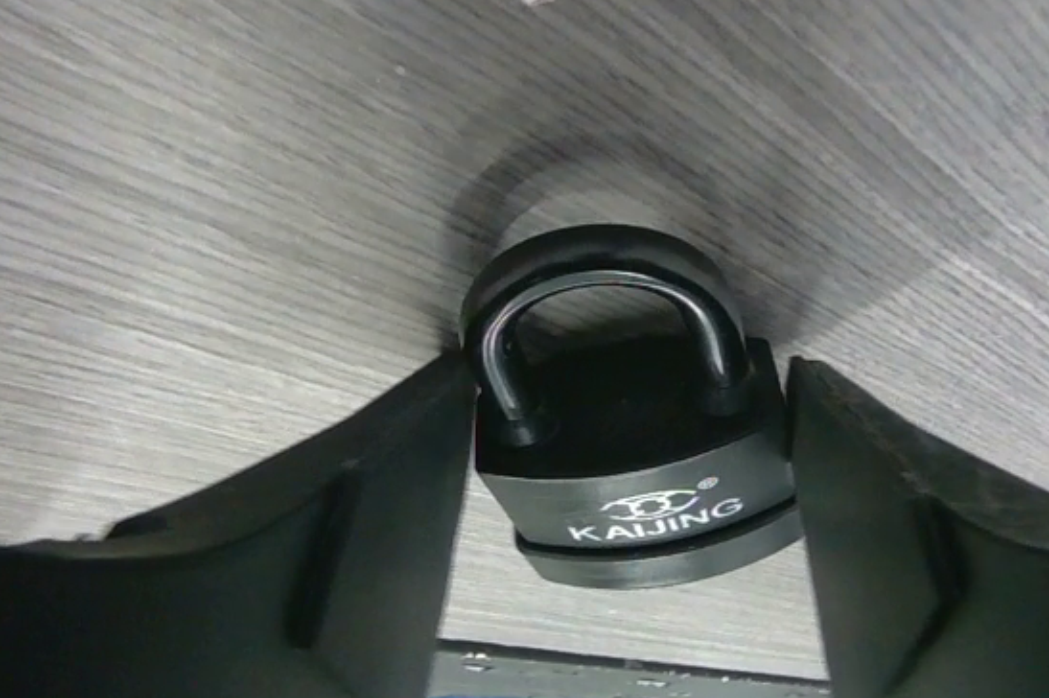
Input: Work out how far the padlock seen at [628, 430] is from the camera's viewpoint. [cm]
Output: 13.6
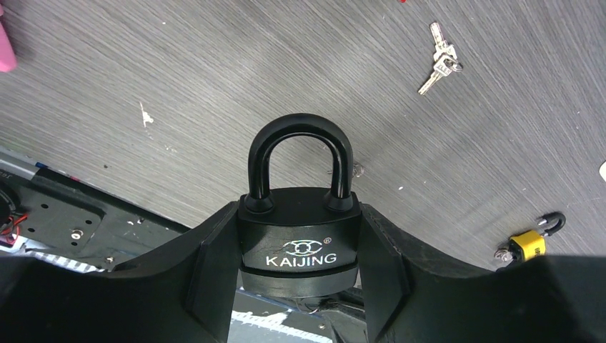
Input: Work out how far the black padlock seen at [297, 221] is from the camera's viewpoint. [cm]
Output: 12.3
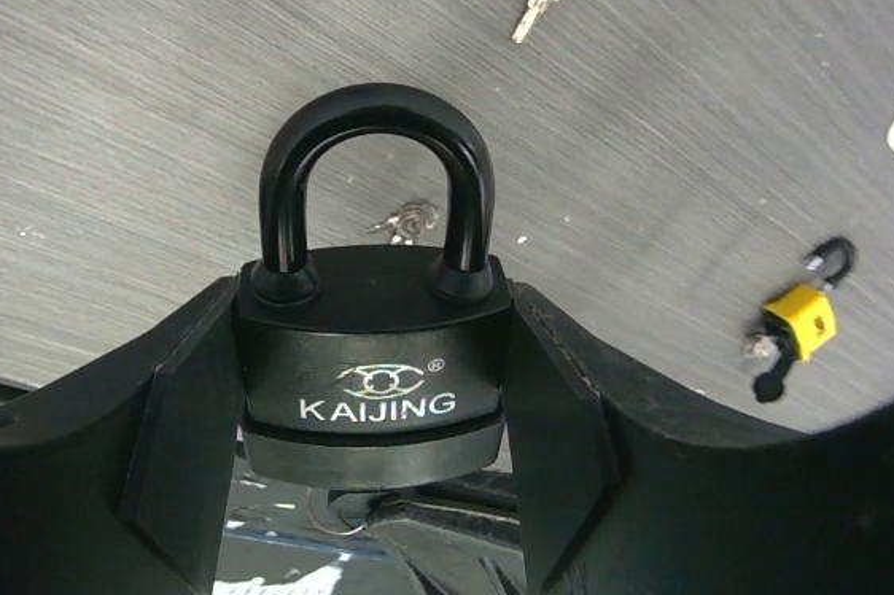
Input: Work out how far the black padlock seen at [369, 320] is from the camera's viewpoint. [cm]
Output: 12.3
